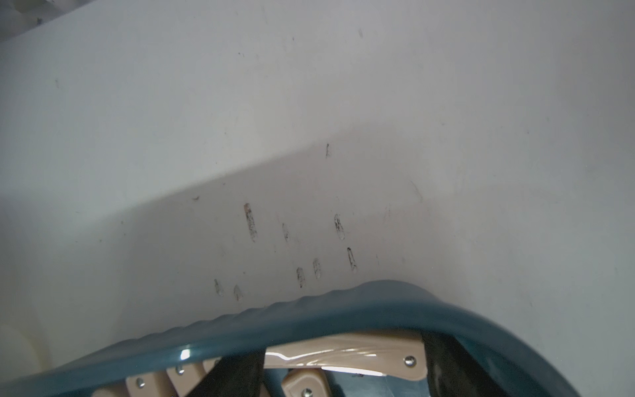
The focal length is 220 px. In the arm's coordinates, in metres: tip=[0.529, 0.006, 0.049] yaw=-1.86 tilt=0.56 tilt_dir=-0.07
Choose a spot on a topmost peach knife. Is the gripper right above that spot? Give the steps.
Topmost peach knife: at (344, 357)
Going straight down, the gripper lands at: (341, 307)
Offset right in the image ≈ 0.002 m
Offset up in the image ≈ -0.016 m
Image right, in the arm's axes = (cos(yaw), sin(yaw)) = (cos(-1.86), sin(-1.86)) = (-0.285, -0.958)
Image up, in the arm's axes = (-sin(yaw), cos(yaw)) = (0.958, -0.285)
Move = offset right × image right + offset up × image up = 0.002 × (-0.285, -0.958) + (-0.016) × (0.958, -0.285) = (-0.016, 0.003) m
New position = tip + move = (0.529, 0.006) + (-0.016, 0.003) = (0.513, 0.009) m
Length of the move = √((-0.016)² + 0.003²) = 0.016 m
Lined up (within 0.02 m)? 0.016 < 0.02, so yes
